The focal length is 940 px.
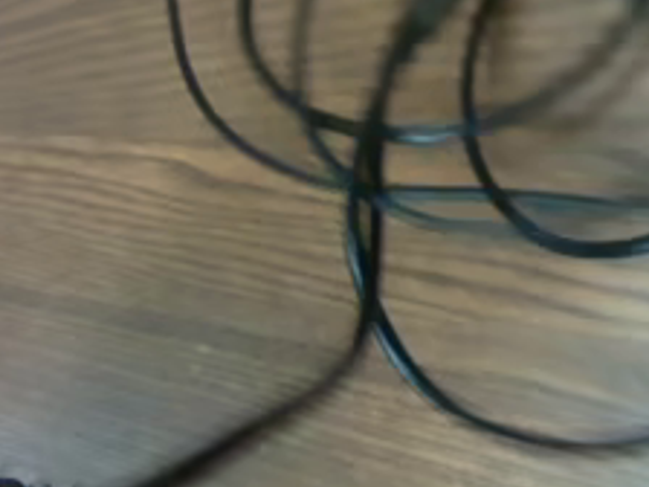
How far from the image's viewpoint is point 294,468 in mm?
393

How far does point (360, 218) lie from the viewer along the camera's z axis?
354 mm

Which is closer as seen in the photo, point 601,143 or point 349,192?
point 601,143

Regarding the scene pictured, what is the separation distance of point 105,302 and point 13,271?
66 mm

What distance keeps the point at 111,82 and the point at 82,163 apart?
42 mm

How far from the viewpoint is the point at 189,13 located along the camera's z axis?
1.296 ft

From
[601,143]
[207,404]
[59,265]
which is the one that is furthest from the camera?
[59,265]

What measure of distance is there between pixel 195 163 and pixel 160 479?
5.67 inches

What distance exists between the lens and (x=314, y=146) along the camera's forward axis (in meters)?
0.364

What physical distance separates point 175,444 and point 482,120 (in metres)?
0.211

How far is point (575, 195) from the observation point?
0.972ft

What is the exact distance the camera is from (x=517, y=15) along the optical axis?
300mm

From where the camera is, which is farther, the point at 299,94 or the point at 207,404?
the point at 207,404

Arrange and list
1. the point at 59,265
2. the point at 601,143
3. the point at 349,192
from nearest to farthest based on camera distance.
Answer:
the point at 601,143 → the point at 349,192 → the point at 59,265

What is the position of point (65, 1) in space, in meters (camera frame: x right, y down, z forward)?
(-0.111, -0.108, 0.443)

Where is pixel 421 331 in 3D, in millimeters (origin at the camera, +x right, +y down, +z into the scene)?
(36, 32, 344)

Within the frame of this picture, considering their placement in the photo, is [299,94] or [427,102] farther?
[299,94]

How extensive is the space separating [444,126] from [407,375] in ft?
0.306

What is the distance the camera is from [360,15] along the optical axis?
341 millimetres

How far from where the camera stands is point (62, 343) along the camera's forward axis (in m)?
0.476

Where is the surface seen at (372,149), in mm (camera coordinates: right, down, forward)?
(19, -34, 346)

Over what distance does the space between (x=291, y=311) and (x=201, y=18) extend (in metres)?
0.123

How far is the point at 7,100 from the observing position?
478mm
